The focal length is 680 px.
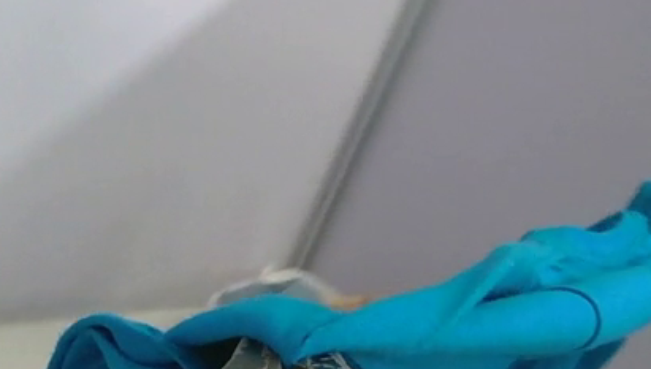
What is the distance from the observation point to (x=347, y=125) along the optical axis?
48.45 inches

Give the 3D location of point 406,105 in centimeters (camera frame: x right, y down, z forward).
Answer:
(13.5, -13.2, 117.7)

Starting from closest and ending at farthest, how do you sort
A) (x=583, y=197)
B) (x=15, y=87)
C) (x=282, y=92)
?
1. (x=15, y=87)
2. (x=583, y=197)
3. (x=282, y=92)

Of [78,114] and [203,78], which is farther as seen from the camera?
[203,78]

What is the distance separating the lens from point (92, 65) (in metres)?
0.85

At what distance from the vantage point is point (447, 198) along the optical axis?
1.12 metres

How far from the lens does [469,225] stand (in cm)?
108.9

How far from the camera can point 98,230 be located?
3.175ft

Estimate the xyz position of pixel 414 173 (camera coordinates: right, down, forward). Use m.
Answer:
(0.148, -0.017, 1.164)

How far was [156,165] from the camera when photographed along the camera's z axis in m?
0.98

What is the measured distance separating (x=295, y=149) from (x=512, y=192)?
364 mm

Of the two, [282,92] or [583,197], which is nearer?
[583,197]

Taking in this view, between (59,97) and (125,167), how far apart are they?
150 millimetres

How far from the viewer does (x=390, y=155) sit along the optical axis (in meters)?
1.20

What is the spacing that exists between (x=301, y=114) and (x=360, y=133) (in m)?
0.14

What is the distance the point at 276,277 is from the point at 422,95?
1.295 feet

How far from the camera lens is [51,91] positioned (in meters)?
0.82

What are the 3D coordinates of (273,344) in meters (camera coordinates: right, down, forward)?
(-0.009, 0.028, 0.115)

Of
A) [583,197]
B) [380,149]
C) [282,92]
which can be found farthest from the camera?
[380,149]

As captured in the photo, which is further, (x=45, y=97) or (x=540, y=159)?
(x=540, y=159)

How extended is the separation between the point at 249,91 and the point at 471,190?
379 millimetres

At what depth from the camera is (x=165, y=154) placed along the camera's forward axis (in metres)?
0.99

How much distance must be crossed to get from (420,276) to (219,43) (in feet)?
1.65
